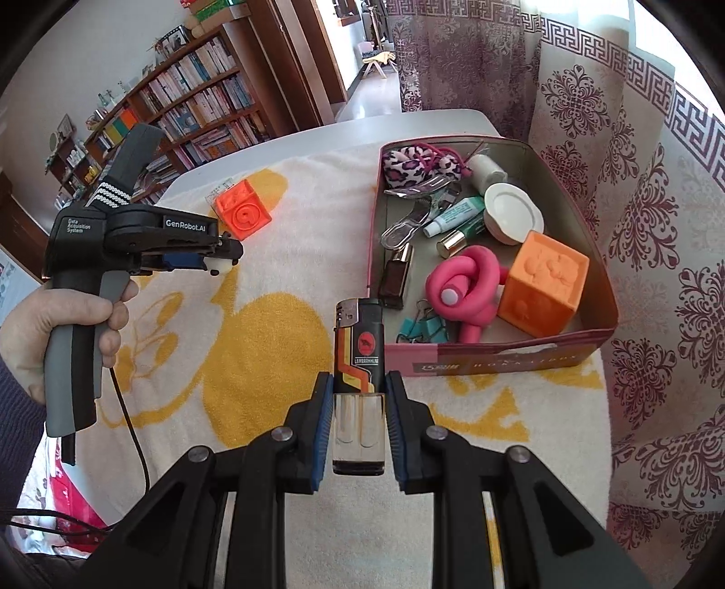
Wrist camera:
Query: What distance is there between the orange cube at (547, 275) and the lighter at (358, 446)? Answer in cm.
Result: Best guess: 15.9 cm.
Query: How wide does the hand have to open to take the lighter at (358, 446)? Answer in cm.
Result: Around 2.0 cm across.
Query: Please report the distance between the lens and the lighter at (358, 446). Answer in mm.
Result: That's 97 mm.
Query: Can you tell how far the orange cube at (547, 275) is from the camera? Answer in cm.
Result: 15.5 cm from the camera.
